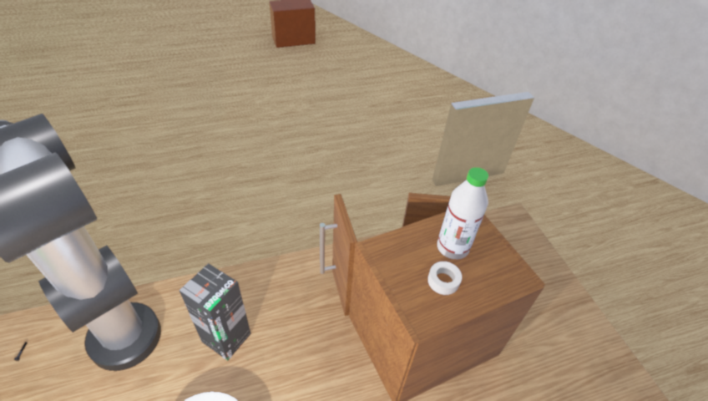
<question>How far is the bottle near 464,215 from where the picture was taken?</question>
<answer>70.4 cm</answer>
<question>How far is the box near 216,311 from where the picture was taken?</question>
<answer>78.6 cm</answer>
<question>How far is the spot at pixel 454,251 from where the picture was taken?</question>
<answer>77.2 cm</answer>
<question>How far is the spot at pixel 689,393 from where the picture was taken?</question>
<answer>183.0 cm</answer>
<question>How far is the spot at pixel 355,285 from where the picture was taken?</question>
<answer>87.8 cm</answer>
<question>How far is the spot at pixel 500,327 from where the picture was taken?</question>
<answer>81.1 cm</answer>
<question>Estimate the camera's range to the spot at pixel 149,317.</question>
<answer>93.2 cm</answer>
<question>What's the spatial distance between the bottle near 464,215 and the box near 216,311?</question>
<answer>45.6 cm</answer>
